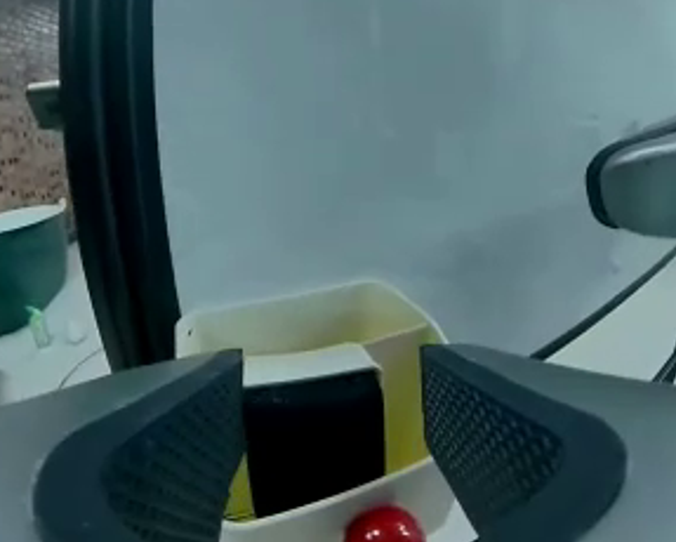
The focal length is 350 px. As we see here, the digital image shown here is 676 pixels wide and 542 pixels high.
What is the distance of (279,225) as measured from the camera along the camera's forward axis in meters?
0.186

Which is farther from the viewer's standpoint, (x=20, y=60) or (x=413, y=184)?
(x=20, y=60)

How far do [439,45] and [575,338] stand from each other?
36.8 cm

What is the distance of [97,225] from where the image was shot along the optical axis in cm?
14.2

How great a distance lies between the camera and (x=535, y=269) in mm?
297

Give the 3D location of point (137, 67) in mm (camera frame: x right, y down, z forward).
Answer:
(-91, -86, 128)

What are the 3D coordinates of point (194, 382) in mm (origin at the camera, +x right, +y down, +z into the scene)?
(-34, 28, 84)

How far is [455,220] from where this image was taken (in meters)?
0.235

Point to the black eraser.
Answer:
[314,427]

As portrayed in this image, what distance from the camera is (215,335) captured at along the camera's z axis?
0.612 feet

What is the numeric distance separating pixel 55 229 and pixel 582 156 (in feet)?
8.718

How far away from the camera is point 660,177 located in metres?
0.071

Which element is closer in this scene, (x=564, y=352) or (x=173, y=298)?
(x=173, y=298)

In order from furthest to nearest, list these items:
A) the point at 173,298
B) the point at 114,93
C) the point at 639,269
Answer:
the point at 639,269, the point at 173,298, the point at 114,93

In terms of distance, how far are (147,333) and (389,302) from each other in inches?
5.18

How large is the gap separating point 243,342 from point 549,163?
268 millimetres

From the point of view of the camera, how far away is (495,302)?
28.6 cm

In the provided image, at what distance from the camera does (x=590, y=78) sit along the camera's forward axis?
0.255 meters

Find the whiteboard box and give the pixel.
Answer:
(403, 361)
